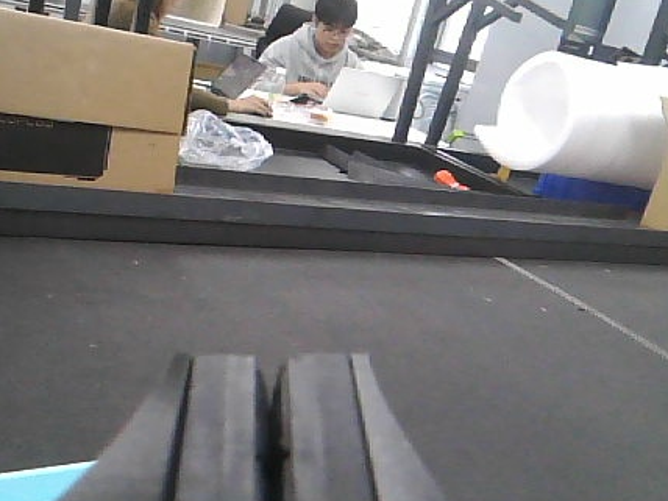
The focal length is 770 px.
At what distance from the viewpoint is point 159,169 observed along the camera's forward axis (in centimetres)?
111.8

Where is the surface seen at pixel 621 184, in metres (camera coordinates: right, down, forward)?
(0.782, -0.184, 2.213)

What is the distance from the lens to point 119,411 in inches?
28.08

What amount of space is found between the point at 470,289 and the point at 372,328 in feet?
1.038

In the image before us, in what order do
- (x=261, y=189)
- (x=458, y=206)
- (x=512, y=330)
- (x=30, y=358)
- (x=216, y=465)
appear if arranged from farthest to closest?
(x=458, y=206) → (x=261, y=189) → (x=512, y=330) → (x=30, y=358) → (x=216, y=465)

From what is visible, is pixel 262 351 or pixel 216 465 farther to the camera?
pixel 262 351

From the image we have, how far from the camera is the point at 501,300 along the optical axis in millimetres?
1310

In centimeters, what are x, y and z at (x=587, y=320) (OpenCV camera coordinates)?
(40.9, 11.1, 133.1)

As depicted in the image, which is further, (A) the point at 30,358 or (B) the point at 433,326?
(B) the point at 433,326

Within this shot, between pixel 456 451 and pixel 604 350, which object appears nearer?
pixel 456 451

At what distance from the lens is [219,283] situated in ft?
3.500

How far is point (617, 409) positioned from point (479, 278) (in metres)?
0.403

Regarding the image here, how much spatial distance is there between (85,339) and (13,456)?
0.213 m

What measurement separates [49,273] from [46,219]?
121 millimetres

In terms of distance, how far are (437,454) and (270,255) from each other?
501 millimetres

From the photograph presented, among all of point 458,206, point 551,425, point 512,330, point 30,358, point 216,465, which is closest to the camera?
point 216,465

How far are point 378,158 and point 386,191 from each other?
0.662 m

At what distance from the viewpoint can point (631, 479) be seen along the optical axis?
0.869 metres

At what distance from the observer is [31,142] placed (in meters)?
1.002

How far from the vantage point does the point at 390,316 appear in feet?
3.673

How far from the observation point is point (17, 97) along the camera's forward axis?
3.174ft

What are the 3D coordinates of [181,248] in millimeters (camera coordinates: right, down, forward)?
(-227, -1, 1143)

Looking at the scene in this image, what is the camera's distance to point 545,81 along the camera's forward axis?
2.126 metres
